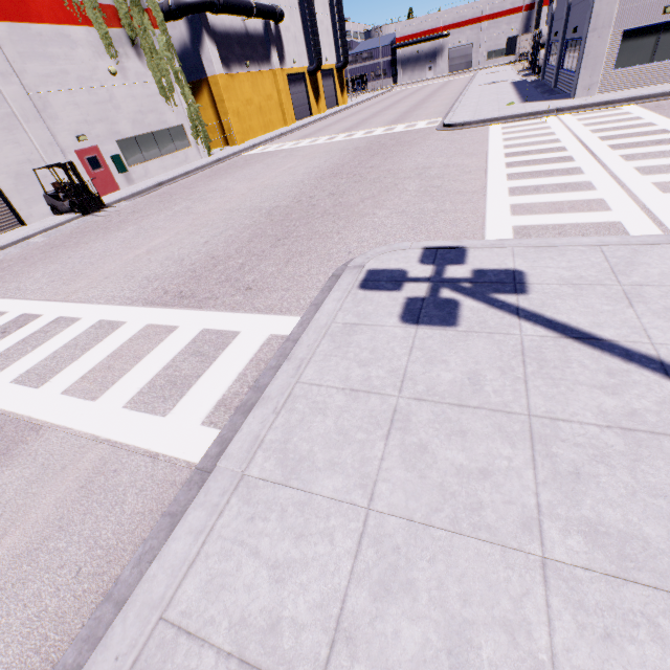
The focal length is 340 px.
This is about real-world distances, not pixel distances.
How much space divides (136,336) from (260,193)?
9805 millimetres

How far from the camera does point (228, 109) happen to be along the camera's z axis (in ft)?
91.2

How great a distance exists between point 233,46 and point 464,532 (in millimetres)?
38039

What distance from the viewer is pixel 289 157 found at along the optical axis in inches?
801

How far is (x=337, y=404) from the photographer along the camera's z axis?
3.72 metres

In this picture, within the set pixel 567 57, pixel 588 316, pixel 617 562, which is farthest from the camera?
pixel 567 57

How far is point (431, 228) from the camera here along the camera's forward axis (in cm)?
785

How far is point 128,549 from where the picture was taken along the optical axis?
10.3ft

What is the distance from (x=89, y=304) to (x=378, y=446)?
7.94m

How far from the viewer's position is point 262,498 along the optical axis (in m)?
3.02

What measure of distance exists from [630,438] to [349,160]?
646 inches

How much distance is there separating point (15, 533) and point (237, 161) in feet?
79.4

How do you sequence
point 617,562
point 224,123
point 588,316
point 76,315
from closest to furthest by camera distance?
1. point 617,562
2. point 588,316
3. point 76,315
4. point 224,123

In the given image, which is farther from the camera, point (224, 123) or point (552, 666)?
point (224, 123)

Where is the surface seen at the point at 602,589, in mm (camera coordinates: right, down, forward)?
(1700, 1620, 2129)

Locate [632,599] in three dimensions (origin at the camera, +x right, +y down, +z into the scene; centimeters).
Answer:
(184, 163, 207)

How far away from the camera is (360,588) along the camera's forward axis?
236 centimetres

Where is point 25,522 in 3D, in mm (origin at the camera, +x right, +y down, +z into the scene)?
(-3277, 1991, 3549)

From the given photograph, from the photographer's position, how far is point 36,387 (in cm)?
549

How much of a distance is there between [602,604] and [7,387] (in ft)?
26.4

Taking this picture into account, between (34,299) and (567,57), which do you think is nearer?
(34,299)

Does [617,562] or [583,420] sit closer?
[617,562]

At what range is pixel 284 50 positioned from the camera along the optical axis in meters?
35.5
